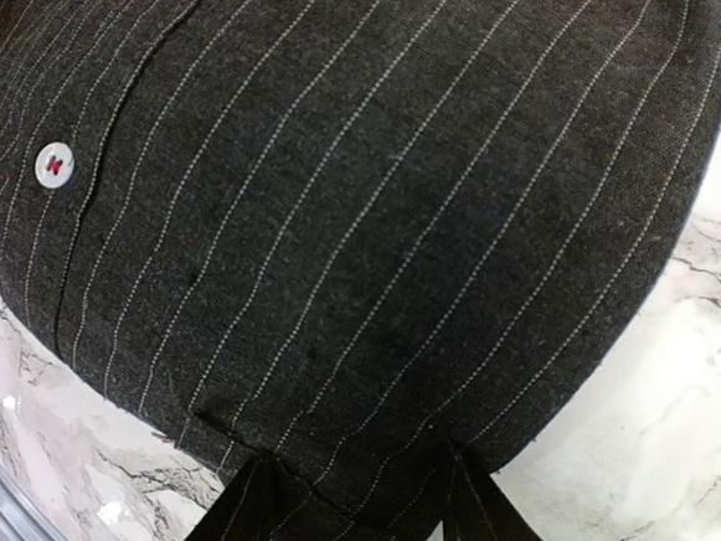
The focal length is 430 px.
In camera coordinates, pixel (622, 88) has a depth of 84 millimetres.
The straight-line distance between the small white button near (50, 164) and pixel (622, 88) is 160 millimetres.
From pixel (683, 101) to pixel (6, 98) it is 215 millimetres.
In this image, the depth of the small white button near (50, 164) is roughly 104 millimetres.
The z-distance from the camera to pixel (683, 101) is 82 millimetres.
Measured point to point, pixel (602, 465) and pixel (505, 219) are 69 millimetres apart.
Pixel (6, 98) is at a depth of 110 millimetres.
